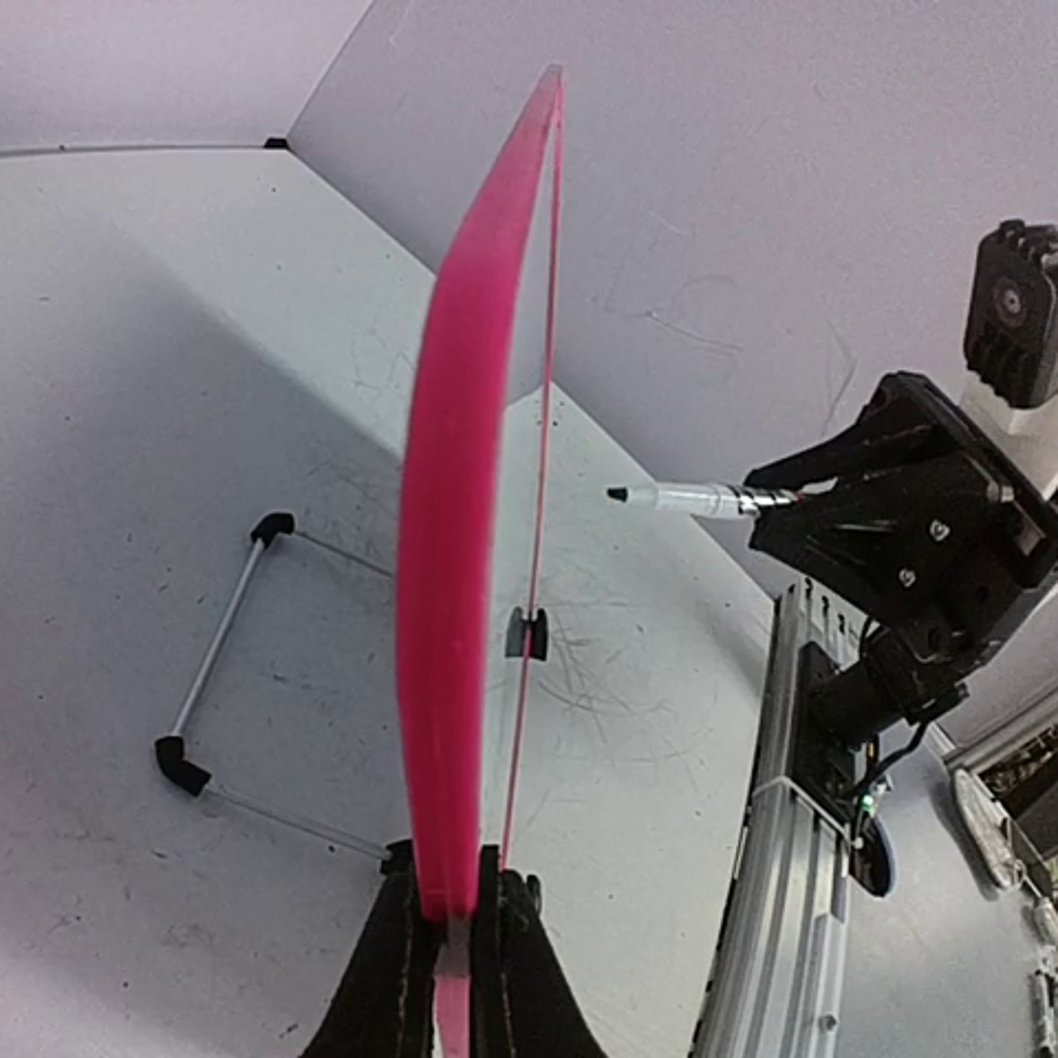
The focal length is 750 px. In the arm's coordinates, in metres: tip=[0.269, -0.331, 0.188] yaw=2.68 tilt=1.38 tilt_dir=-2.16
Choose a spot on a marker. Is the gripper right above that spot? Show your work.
Marker: at (706, 501)
Going straight down, the gripper lands at: (145, 1042)
Gap right in the picture ≈ 0.075 m
Gap up in the picture ≈ 0.126 m
Picture right, in the arm's axes = (cos(yaw), sin(yaw)) = (cos(2.68), sin(2.68)) = (-0.895, 0.445)
Picture up, in the arm's axes = (-sin(yaw), cos(yaw)) = (-0.445, -0.895)
Move = gap right × picture right + gap up × picture up = 0.075 × (-0.895, 0.445) + 0.126 × (-0.445, -0.895) = (-0.123, -0.079) m
New position = tip + move = (0.269, -0.331) + (-0.123, -0.079) = (0.146, -0.410) m
Length of the move = √((-0.123)² + (-0.079)²) = 0.146 m
Lined up (within 0.02 m)? 0.146 ≥ 0.02, so no
